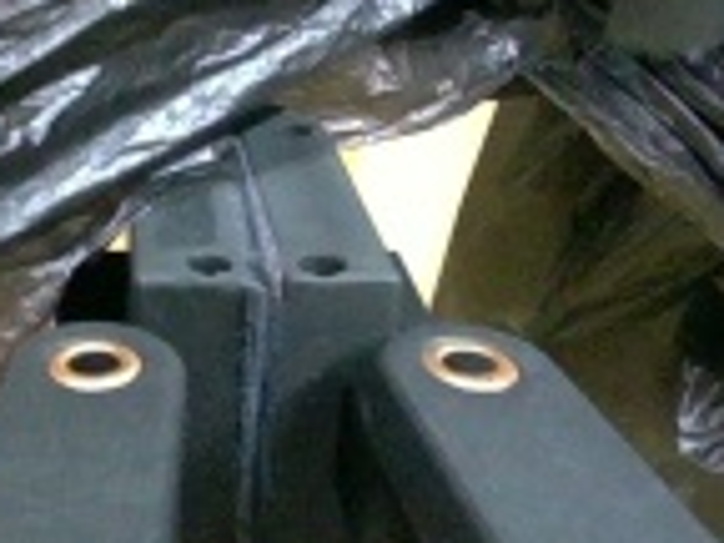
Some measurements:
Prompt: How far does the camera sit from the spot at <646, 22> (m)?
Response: 0.139

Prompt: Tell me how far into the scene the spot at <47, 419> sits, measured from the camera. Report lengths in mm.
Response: 67

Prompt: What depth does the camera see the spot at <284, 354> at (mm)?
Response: 82

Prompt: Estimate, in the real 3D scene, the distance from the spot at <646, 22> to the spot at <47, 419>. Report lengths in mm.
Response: 98

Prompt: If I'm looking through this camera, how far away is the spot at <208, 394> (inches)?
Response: 3.3

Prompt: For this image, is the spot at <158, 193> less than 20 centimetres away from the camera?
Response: Yep

